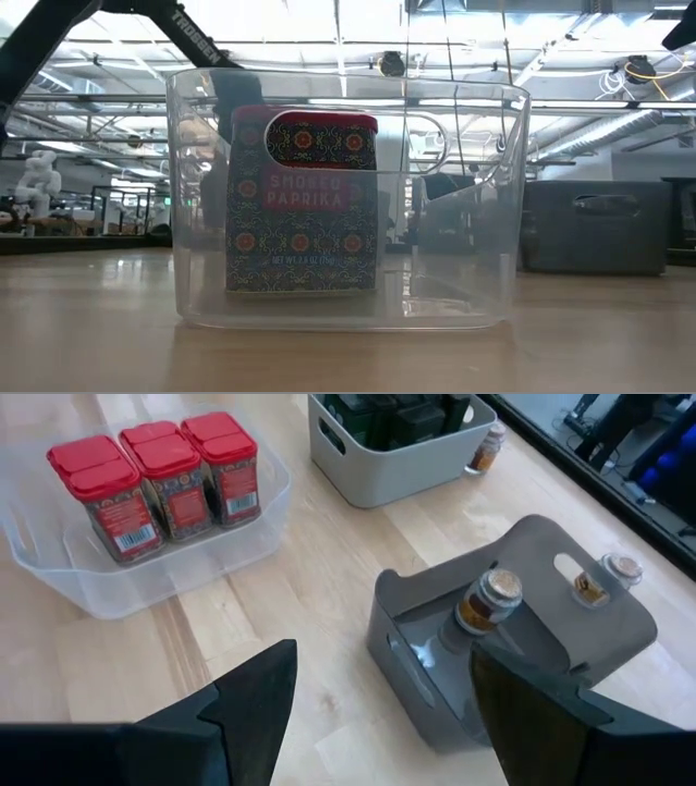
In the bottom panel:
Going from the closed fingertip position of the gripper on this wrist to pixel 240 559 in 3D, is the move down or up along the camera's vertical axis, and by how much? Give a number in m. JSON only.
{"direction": "up", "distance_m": 0.050}

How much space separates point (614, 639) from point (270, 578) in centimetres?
30.4

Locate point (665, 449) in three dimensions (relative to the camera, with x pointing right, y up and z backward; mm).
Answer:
(1761, 800, -1963)

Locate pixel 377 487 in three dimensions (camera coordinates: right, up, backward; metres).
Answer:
(0.027, 0.111, -0.376)

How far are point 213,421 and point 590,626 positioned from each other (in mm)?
383

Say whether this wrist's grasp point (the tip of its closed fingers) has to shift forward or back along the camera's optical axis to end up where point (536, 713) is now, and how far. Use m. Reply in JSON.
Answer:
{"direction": "back", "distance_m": 0.036}

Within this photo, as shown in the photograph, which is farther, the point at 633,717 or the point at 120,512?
the point at 120,512

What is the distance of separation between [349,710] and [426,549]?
7.74 inches

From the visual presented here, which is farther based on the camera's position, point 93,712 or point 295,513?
point 295,513

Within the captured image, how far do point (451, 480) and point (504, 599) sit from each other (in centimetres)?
22.4

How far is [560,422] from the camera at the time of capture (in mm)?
2425

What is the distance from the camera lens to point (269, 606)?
0.320m

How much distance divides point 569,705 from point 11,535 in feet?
1.098

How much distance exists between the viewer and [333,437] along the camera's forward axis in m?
0.378

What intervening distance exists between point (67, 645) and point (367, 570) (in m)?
0.262

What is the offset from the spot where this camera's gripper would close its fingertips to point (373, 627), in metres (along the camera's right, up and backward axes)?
(0.007, -0.009, -0.166)

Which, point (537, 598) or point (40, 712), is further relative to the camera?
point (537, 598)

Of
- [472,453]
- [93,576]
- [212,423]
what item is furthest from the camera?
[472,453]

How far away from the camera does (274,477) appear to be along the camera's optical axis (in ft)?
1.079

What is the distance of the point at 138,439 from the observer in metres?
0.286

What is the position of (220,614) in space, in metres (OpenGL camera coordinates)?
(-0.115, -0.019, -0.309)

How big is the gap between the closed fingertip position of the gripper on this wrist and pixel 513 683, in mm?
39

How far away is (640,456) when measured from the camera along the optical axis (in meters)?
2.131

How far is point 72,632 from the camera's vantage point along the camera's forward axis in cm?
28.1

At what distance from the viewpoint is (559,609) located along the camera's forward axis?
1.095 feet

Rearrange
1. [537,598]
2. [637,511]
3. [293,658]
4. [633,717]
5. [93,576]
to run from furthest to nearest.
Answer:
[637,511] → [537,598] → [93,576] → [293,658] → [633,717]

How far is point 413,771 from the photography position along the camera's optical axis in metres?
0.263
